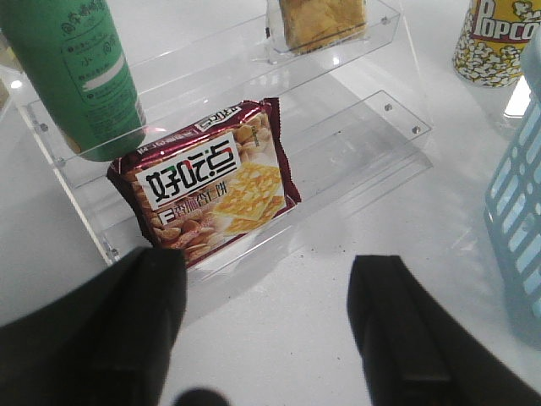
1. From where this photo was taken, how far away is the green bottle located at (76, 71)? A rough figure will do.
27 cm
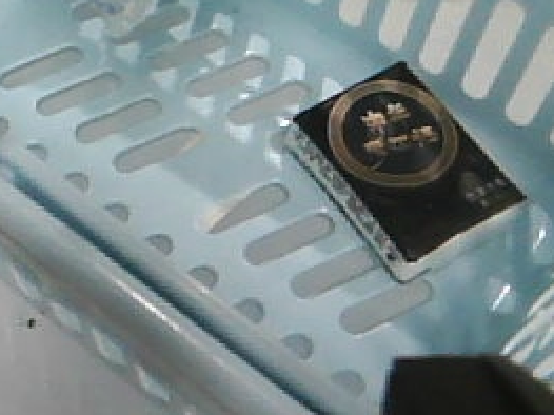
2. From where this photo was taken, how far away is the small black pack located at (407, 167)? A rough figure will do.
40 cm
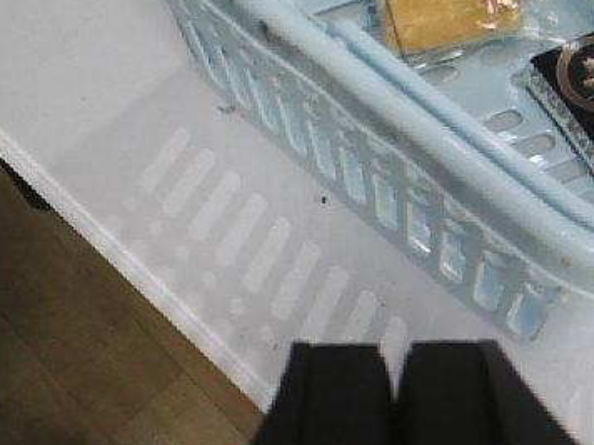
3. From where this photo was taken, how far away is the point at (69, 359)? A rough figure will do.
125 cm
